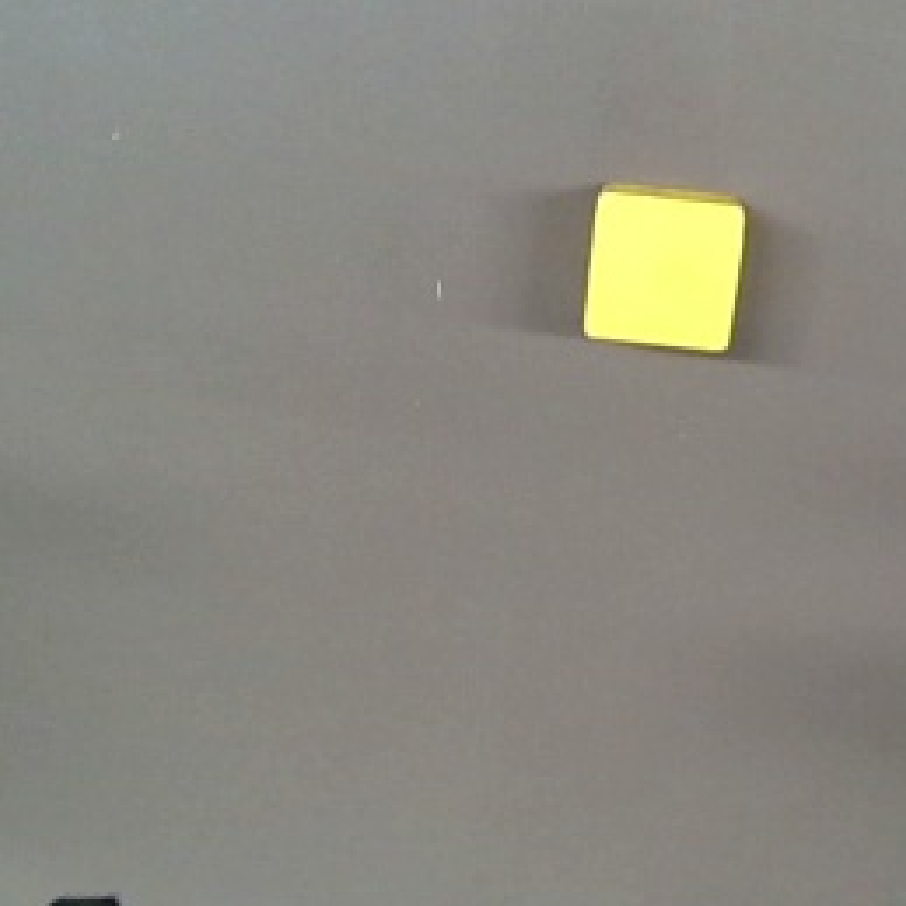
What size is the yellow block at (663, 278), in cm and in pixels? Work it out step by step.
Actual size ≈ 5.2 cm
Opposite edges: (656, 343), (673, 190)
Size in pixels = √((673 - 656)² + (343 - 190)²) = 154 px
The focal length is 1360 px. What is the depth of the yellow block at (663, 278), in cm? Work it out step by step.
Depth = focal length · actual size / size in pixels = 1360 · 5.2 / 154 = 45.9 cm
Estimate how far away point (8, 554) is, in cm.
54.4
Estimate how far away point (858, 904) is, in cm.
56.9
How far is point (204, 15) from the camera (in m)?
0.489
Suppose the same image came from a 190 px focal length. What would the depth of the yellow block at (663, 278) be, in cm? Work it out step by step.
Depth = focal length · actual size / size in pixels = 190 · 5.2 / 154 = 6.4 cm
